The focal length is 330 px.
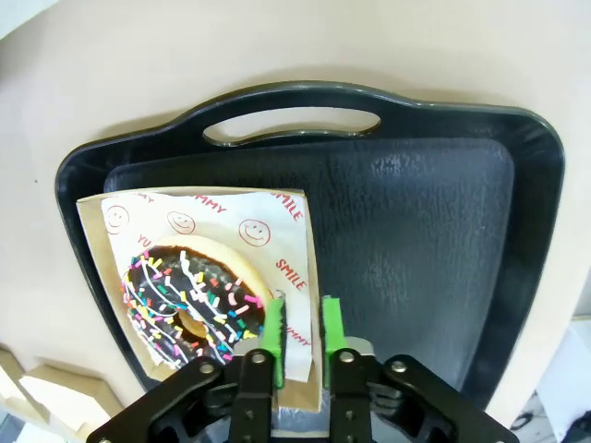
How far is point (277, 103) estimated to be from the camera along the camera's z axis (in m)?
0.130

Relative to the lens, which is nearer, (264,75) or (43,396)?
(264,75)

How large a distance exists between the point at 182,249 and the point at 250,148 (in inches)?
2.44

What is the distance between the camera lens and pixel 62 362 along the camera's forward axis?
0.955ft

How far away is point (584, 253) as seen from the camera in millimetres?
184

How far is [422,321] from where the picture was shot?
0.698 ft

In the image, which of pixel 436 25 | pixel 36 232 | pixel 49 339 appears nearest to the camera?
pixel 436 25

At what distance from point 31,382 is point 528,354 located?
0.524m

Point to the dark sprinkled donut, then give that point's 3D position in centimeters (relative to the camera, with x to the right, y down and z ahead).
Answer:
[189,300], at (-5.4, 3.6, 16.1)

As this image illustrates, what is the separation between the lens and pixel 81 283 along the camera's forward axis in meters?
0.229

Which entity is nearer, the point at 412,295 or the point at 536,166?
the point at 536,166

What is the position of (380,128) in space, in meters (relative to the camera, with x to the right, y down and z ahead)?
(0.041, -0.048, 0.152)

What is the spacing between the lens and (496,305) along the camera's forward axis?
0.654 feet

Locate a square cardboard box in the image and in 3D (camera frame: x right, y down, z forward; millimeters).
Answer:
(212, 218), at (-39, -5, 153)

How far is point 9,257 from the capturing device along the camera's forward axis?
0.229m

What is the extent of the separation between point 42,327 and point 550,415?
6.908ft

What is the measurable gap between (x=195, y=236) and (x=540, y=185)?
0.606 ft

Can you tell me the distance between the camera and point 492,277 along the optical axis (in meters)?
0.194

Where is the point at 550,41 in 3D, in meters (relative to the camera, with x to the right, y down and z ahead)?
(0.144, -0.106, 0.128)
